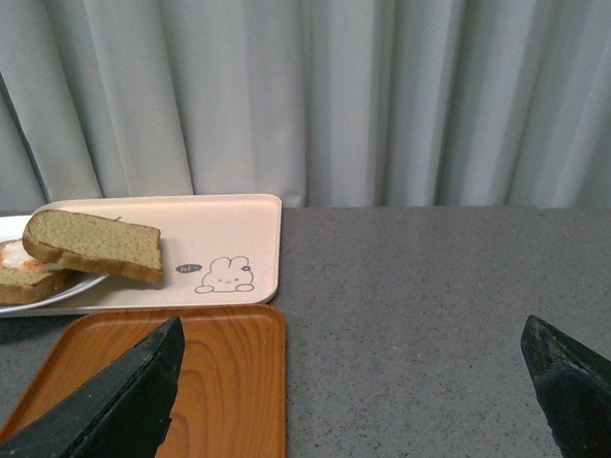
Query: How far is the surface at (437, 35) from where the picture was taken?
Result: Roughly 21.2 inches.
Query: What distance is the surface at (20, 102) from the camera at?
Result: Roughly 21.6 inches.
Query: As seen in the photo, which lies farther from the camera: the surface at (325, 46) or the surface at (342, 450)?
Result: The surface at (325, 46).
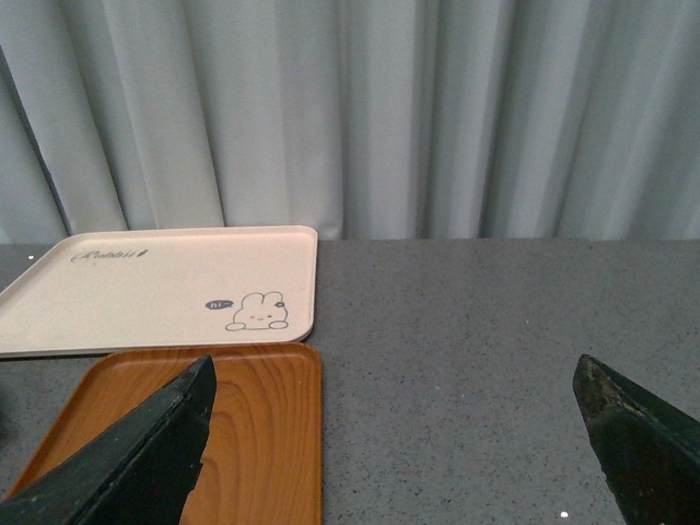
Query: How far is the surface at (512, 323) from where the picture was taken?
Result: Roughly 19.0 inches.
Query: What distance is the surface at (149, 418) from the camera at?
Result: Roughly 3.0 inches.
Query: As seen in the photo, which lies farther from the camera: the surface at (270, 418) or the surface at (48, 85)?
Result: The surface at (48, 85).
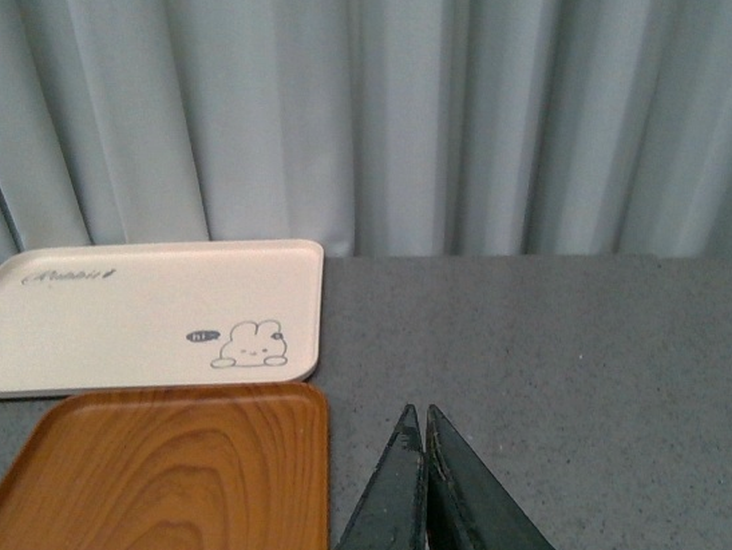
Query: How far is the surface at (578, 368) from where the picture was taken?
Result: Roughly 18.4 inches.
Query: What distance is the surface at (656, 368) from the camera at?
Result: Roughly 18.3 inches.
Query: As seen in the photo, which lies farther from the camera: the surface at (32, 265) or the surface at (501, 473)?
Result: The surface at (32, 265).
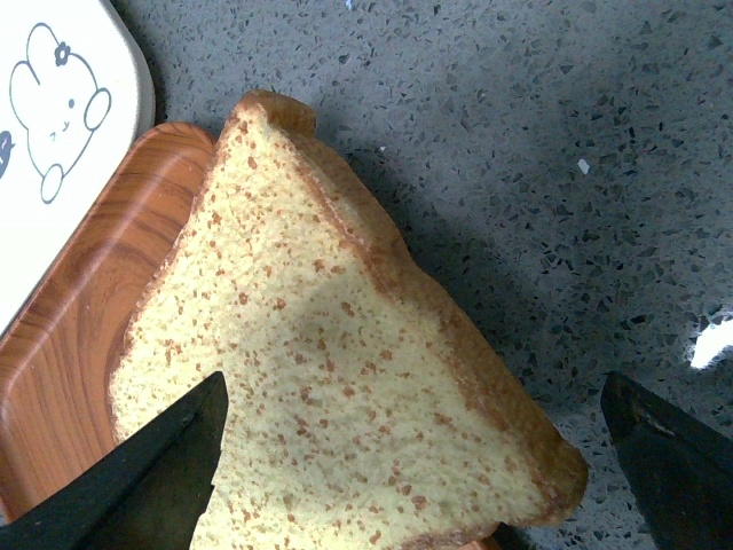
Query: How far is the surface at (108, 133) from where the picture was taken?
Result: Roughly 7.5 inches.
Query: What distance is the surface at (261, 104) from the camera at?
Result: Roughly 4.2 inches.
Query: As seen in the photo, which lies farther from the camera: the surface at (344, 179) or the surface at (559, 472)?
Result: The surface at (344, 179).
